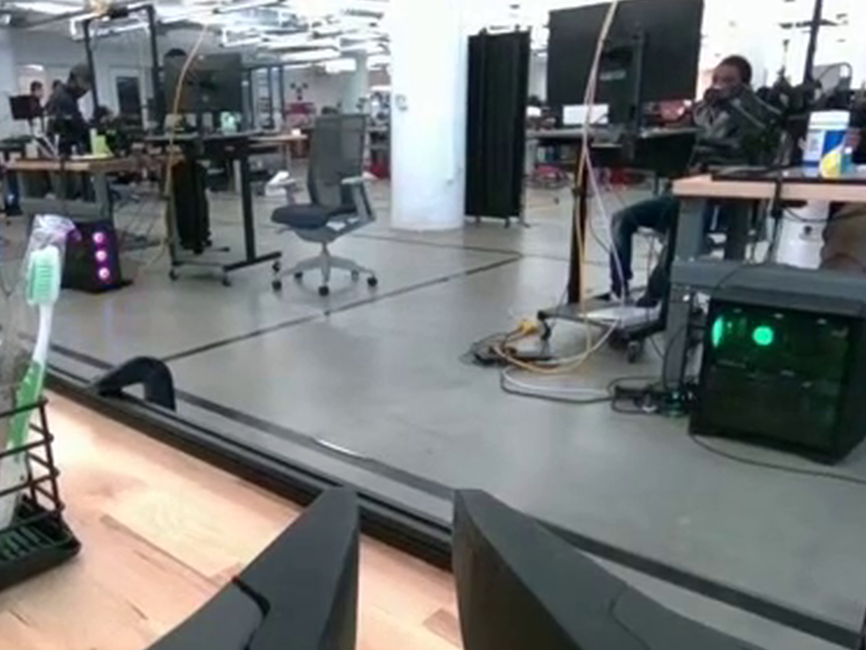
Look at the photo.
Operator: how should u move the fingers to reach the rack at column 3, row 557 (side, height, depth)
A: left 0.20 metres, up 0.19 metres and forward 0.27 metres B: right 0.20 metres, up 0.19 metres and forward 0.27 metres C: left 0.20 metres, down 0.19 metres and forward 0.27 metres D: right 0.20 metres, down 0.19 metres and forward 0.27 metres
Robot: C
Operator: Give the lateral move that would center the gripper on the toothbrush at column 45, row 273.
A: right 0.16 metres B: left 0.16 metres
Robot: B
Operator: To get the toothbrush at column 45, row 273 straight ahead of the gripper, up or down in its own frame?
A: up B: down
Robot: B
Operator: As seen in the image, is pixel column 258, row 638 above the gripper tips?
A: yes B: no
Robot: B
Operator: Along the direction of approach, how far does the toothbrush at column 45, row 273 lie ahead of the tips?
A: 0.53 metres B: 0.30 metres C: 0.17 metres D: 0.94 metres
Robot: B
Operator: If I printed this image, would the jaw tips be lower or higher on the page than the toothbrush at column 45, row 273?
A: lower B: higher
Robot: A
